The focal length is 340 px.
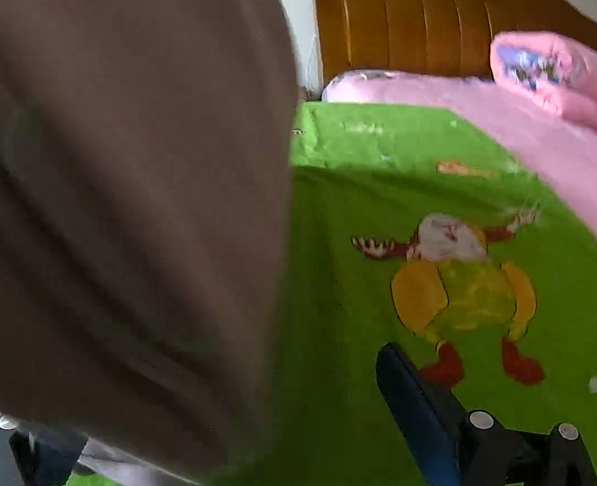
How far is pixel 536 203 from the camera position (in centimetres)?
27.7

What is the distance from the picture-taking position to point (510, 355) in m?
0.150

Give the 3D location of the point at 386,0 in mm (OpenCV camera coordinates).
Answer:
(443, -1083, 1248)

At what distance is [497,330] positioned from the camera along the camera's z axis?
0.539 ft

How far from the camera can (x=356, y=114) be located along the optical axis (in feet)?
1.457

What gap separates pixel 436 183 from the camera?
298 millimetres

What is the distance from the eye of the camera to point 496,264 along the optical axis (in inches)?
8.19

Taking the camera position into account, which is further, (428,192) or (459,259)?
(428,192)

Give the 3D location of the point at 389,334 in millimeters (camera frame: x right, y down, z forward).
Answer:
(47, 45, 167)

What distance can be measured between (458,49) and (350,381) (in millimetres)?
1711

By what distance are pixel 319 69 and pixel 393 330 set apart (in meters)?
1.609

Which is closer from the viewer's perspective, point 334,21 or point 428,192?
point 428,192

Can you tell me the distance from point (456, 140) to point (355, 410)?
1.162ft

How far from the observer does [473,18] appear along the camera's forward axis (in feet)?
4.127

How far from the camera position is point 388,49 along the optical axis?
1.350 metres

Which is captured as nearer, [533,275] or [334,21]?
[533,275]

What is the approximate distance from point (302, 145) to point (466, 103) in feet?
2.833

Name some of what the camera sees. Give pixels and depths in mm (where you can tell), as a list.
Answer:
- pants (67,155)
- rolled pink pillow (563,75)
- wooden headboard (440,20): 1272 mm
